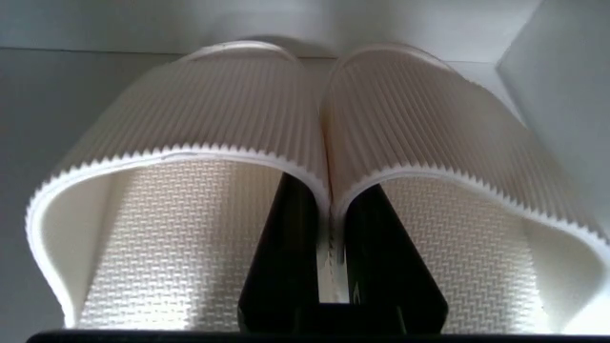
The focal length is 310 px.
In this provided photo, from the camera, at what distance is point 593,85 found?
236 millimetres
